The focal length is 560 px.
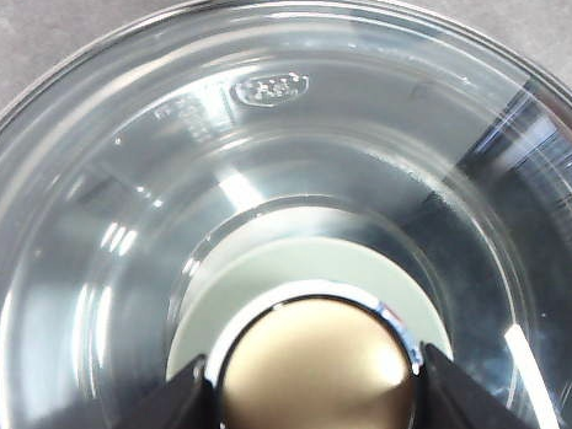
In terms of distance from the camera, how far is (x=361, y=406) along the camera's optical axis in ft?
0.361

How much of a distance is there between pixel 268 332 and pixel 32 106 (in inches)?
4.36

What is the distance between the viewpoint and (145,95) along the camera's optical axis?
18.5 centimetres

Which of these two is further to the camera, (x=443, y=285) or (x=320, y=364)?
(x=443, y=285)

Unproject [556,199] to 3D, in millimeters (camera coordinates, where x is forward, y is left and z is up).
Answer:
(191, -95, 5)

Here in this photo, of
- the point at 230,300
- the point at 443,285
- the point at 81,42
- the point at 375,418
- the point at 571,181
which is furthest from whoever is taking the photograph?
the point at 81,42

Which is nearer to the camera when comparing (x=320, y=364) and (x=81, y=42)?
(x=320, y=364)

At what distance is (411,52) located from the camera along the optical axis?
0.183 metres

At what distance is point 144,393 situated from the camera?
248 mm

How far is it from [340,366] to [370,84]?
0.114 meters

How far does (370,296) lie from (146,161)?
11.6 centimetres

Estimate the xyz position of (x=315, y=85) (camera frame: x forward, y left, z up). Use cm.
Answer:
(19.6, -1.0, 4.5)

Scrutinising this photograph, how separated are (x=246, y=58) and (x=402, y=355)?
4.59 inches

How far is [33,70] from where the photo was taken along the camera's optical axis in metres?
0.329

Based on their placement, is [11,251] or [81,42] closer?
[11,251]

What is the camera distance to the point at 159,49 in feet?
0.586

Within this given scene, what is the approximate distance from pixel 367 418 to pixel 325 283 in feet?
0.093

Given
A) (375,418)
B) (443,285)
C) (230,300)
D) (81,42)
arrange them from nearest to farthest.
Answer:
(375,418) → (230,300) → (443,285) → (81,42)

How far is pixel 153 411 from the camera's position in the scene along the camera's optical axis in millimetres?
99

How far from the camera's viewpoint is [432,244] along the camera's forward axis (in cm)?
25.7

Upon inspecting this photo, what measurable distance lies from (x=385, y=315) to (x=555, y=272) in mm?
123

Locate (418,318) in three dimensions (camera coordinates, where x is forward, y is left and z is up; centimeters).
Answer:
(14.4, -3.5, -2.8)

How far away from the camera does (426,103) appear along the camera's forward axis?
19.6 centimetres
